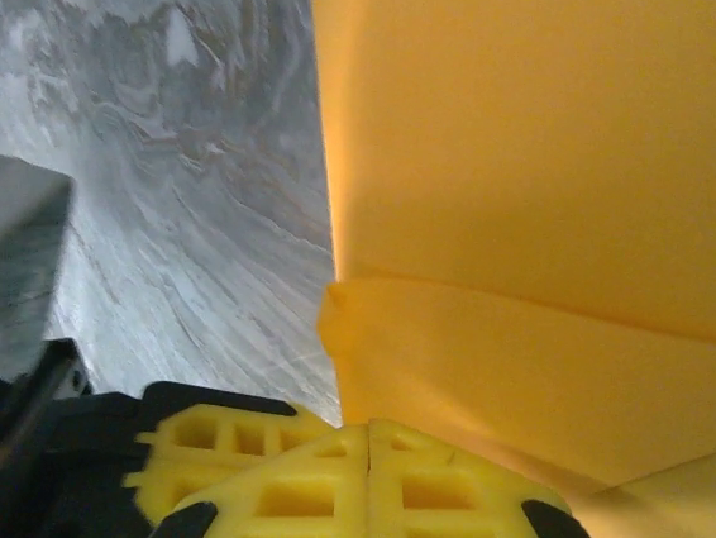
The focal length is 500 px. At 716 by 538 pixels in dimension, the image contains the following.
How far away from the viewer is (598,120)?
0.239ft

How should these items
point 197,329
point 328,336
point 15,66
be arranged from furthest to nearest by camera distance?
point 15,66, point 197,329, point 328,336

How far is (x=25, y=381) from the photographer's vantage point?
0.128 m

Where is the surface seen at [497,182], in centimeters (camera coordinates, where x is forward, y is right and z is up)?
(8.8, 2.5, 1.5)

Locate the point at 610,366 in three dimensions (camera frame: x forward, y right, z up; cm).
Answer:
(8.0, 4.1, -1.6)

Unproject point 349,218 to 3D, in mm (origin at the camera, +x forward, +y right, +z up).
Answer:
(118, -2, 12)

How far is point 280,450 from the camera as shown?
0.121m

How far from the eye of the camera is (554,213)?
0.081 m

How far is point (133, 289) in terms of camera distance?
9.78 inches

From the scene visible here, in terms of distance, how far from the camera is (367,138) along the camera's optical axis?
108 millimetres

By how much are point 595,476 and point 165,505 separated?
8.0 cm

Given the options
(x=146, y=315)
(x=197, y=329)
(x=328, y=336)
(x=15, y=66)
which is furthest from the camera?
(x=15, y=66)

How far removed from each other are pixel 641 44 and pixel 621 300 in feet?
0.122

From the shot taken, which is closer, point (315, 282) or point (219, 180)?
point (315, 282)

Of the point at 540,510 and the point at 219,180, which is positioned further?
the point at 219,180

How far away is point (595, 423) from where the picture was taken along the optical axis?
0.084 metres

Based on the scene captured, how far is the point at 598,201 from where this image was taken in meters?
0.075

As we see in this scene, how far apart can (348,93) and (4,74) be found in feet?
1.215

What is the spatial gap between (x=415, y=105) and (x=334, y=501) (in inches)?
2.82

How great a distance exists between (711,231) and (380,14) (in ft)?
0.233

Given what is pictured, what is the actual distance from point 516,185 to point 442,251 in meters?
0.021

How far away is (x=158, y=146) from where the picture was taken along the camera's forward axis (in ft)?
0.620

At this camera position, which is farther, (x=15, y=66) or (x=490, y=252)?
(x=15, y=66)
